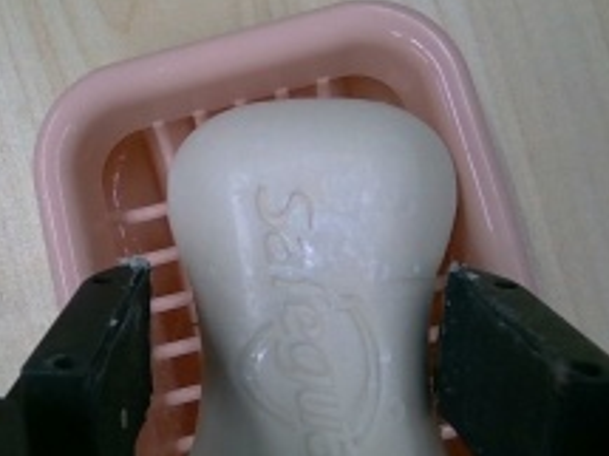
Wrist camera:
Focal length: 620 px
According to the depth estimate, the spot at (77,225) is 11.1 cm from the camera.
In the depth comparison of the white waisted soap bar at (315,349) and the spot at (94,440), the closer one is the spot at (94,440).
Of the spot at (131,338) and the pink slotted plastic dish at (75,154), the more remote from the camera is the pink slotted plastic dish at (75,154).
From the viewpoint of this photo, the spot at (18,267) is 14.1 cm away.
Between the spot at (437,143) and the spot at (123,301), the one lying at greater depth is the spot at (437,143).
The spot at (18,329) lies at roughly 13.8 cm from the camera.
